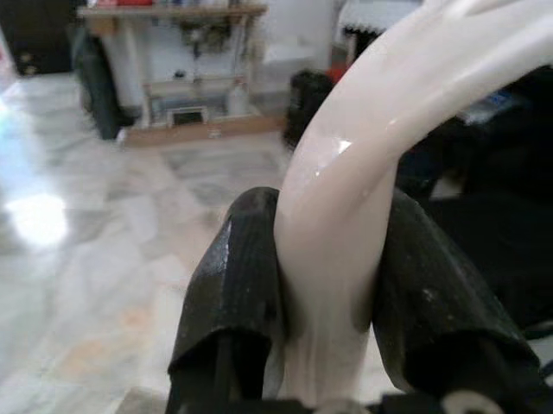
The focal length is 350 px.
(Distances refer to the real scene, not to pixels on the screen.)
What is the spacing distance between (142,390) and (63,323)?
0.33 metres

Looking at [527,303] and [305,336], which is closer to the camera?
[305,336]

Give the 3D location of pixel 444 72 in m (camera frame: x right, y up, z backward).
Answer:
(0.040, 0.031, -0.082)

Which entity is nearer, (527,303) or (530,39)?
(530,39)

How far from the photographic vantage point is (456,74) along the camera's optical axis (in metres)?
0.08

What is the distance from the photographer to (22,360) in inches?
35.10

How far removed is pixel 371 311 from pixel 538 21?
2.81 inches

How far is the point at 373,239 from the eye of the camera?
0.204 feet

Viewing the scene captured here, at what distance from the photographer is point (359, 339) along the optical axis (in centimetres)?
7.6

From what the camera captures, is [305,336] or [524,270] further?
[524,270]

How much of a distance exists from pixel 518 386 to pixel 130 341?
1.02m

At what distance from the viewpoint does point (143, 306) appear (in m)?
1.03

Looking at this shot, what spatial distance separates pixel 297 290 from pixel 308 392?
0.107 feet

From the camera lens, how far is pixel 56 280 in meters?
1.11

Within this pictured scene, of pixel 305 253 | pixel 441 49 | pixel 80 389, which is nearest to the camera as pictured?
pixel 305 253

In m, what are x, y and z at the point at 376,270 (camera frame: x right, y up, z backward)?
(0.019, -0.013, -0.066)

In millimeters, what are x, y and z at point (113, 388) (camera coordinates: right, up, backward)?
(-392, -450, -838)

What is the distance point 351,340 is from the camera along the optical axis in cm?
7.5

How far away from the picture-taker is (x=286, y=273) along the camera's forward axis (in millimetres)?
67

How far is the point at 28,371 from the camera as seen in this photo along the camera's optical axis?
872 mm

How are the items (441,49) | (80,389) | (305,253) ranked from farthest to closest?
(80,389), (441,49), (305,253)

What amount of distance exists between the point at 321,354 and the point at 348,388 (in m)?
0.02

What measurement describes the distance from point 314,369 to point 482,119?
46.82 inches
